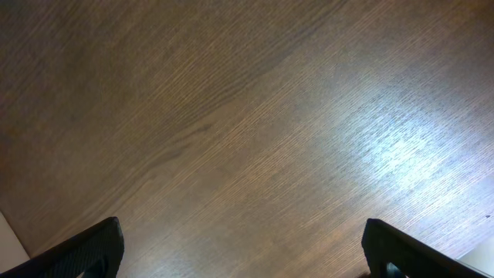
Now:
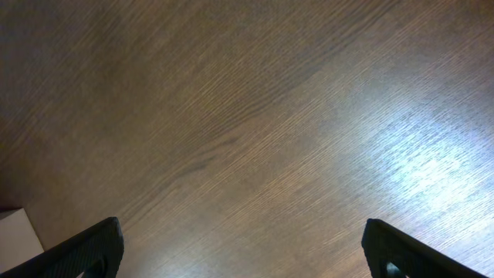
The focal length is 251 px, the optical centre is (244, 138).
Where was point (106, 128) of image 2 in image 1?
[73, 118]
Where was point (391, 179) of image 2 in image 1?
[363, 160]
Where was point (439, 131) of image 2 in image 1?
[406, 112]
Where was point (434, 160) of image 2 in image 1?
[401, 140]
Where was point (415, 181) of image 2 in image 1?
[385, 161]
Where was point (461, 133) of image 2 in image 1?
[426, 114]
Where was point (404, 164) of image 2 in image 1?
[375, 145]
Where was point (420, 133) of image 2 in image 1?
[388, 114]
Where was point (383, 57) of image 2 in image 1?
[352, 40]
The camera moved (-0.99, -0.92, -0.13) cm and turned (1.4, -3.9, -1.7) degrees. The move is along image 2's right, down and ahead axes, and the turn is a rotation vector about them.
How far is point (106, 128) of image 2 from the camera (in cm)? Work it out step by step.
In image 1: (73, 118)
Lens distortion: small
Without the rotation = (73, 118) rotated by (-1.4, 3.9, 1.7) degrees = (98, 120)
Disparity in x = 98 - 106 = -8 px, too small to triangulate
Estimated depth ≈ 30.5 cm
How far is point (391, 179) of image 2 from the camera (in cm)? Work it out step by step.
In image 1: (363, 160)
Lens distortion: small
Without the rotation = (363, 160) rotated by (-1.4, 3.9, 1.7) degrees = (384, 171)
Disparity in y = 171 - 179 = -8 px, too small to triangulate
Estimated depth ≈ 30.0 cm
